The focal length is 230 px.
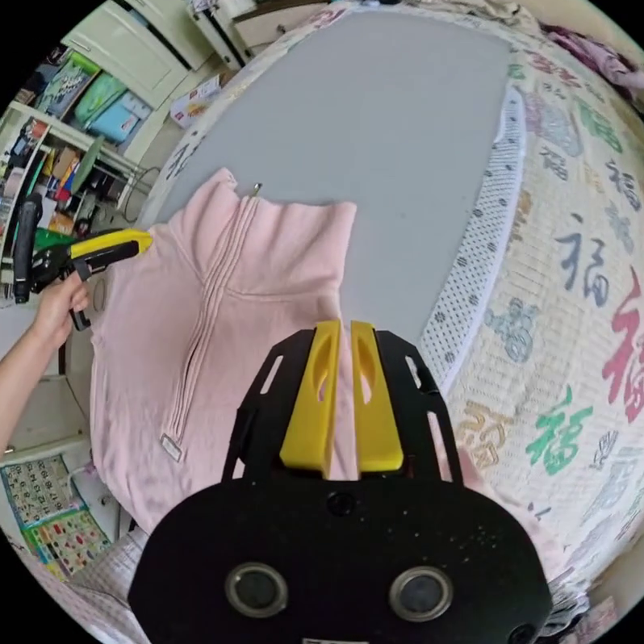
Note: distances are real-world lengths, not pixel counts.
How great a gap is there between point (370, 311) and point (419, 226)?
0.104m

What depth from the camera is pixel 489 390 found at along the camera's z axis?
188mm

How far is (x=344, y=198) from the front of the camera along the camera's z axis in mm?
224

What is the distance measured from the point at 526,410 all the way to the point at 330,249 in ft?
0.917

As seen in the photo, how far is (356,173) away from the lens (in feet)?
0.734

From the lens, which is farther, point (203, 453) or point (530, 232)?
point (203, 453)

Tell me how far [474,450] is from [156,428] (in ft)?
1.439

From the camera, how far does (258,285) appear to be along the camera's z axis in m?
0.235

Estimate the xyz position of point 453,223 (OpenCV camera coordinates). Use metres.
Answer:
(0.137, -0.106, 0.199)

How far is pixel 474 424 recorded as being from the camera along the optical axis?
0.190m

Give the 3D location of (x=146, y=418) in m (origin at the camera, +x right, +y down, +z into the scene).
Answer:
(-0.289, 0.151, 0.284)

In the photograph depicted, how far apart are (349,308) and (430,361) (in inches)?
3.79

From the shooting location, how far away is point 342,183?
22.6 cm

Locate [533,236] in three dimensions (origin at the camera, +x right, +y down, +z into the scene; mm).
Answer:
(241, -103, 177)

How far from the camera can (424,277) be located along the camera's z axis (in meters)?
0.206

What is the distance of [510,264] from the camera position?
0.186m

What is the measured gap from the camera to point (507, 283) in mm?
187

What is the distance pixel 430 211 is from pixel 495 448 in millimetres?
271

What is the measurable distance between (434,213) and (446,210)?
15 millimetres
